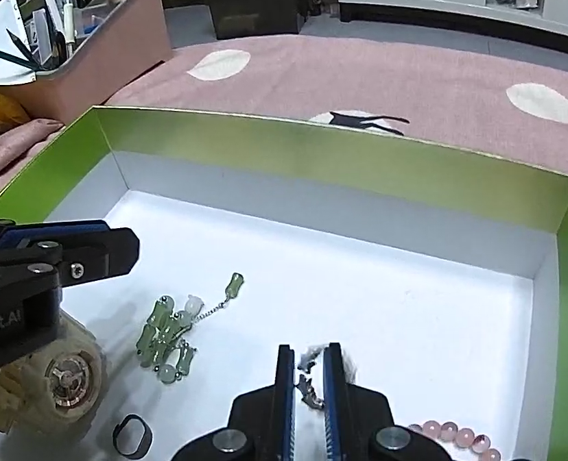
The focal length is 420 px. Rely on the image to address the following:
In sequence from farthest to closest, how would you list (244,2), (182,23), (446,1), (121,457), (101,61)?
(182,23), (244,2), (446,1), (101,61), (121,457)

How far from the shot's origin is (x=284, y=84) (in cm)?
37.4

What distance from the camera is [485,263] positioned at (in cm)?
20.2

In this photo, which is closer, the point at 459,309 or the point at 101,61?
the point at 459,309

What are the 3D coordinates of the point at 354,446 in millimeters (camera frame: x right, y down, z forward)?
(13, 42, 74)

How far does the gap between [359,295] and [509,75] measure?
0.301m

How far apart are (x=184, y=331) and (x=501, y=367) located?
0.506 feet

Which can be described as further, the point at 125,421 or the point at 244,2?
the point at 244,2

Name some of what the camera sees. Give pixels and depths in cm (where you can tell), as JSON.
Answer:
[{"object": "green bead charm", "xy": [171, 329], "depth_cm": 20.2}, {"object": "pink bead bracelet", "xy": [455, 435]}, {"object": "cream watch", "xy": [54, 384], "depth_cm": 15.9}, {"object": "black ring", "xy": [133, 435]}, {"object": "small silver chain", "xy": [311, 381]}]

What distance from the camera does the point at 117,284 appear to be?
23.2cm

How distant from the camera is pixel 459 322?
7.40 inches

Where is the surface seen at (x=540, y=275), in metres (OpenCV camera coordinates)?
(0.128, 0.022, 0.183)

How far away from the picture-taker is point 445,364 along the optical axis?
175 millimetres

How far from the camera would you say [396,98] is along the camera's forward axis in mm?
338

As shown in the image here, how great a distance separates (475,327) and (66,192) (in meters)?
0.243

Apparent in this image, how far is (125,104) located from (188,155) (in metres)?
0.207

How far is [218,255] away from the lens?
0.238 metres

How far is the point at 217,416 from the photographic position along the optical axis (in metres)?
0.173
